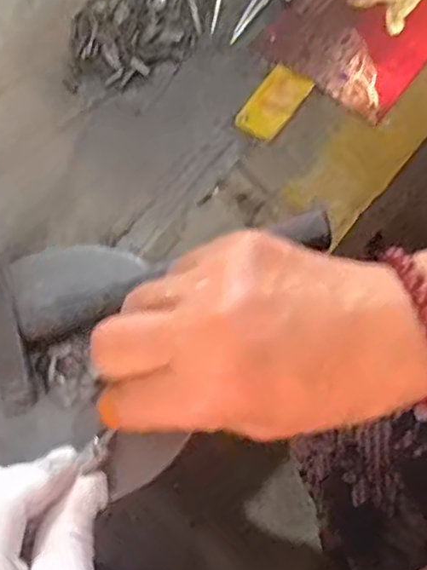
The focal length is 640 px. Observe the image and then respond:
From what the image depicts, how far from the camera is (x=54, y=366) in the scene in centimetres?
30.9

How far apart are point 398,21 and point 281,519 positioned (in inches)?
24.64

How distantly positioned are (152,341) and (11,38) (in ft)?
0.801

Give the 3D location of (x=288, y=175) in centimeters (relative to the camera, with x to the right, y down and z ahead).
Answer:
(4.0, -5.8, 36.0)

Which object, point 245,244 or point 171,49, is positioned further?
point 171,49

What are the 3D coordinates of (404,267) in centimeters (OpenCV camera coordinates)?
(7.6, -0.6, 26.3)

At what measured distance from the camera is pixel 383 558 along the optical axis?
45.5 cm

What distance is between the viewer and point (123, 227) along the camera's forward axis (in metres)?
0.349

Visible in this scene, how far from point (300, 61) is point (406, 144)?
0.078m

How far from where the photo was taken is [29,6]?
0.404 meters

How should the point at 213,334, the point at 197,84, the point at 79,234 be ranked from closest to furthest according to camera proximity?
the point at 213,334 < the point at 79,234 < the point at 197,84

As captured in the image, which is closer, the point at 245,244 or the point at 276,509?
the point at 245,244

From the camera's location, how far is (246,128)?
0.372 metres

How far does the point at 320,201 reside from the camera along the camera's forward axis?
1.156ft

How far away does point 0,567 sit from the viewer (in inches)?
8.89

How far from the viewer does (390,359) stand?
248mm

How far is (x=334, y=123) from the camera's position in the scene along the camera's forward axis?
37.3cm

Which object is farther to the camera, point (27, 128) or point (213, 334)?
point (27, 128)

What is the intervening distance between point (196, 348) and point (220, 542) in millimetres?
652

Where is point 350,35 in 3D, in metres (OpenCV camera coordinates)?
(0.078, -0.140, 0.390)

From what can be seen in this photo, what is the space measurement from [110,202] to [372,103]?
0.513 ft

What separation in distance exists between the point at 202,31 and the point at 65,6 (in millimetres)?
84

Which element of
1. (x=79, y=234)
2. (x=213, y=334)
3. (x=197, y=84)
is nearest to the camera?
(x=213, y=334)
